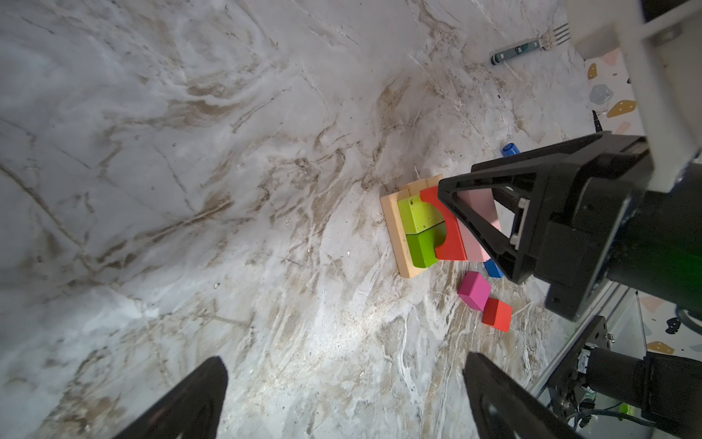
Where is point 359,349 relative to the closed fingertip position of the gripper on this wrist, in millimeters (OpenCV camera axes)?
(10, 47, 124)

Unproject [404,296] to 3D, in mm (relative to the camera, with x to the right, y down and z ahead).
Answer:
(55, 61, 244)

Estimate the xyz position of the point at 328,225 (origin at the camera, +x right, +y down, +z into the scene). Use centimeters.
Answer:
(-1.6, -0.4, 20.9)

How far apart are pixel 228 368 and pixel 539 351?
16.16 inches

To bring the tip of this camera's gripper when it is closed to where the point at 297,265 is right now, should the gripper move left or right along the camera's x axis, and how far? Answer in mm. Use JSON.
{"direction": "left", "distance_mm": 39}

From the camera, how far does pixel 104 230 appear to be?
0.14 metres

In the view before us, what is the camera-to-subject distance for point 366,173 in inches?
8.99

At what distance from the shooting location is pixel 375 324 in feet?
0.74

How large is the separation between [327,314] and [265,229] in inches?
3.22

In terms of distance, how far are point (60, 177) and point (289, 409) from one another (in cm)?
19.8

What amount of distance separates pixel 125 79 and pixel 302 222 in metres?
0.14

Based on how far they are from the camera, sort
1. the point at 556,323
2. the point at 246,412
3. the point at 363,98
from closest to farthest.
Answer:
the point at 246,412, the point at 363,98, the point at 556,323

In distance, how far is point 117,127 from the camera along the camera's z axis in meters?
0.15

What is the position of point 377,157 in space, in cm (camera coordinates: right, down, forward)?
(2.7, -6.5, 23.5)

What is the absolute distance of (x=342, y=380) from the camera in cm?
21.0

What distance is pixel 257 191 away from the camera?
0.600ft

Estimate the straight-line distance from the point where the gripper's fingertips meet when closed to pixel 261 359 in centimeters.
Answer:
11.2

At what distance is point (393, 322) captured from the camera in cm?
23.6

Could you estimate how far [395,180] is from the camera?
0.802ft

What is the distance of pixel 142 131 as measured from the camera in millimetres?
153

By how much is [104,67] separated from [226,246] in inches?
4.68

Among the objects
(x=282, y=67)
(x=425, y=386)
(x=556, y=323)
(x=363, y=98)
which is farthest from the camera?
(x=556, y=323)

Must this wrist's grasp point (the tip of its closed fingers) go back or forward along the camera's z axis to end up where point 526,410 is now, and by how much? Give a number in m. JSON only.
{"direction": "back", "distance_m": 0.029}

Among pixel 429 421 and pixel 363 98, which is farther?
pixel 429 421

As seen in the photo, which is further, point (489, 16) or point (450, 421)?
point (489, 16)

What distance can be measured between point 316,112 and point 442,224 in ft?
0.47

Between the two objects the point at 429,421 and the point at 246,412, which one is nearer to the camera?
the point at 246,412
